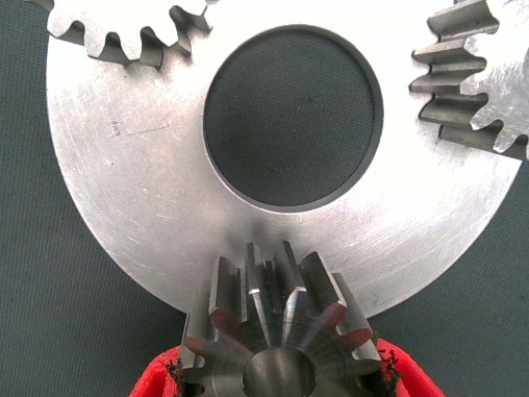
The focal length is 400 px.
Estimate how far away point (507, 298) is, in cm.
14.3
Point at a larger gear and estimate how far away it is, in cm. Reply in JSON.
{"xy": [497, 80], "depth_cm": 8.3}
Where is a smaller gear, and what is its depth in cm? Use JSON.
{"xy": [277, 348], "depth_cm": 8.2}
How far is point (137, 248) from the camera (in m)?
0.124
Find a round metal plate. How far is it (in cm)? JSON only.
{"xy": [152, 197], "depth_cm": 11.8}
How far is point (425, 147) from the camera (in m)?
0.114
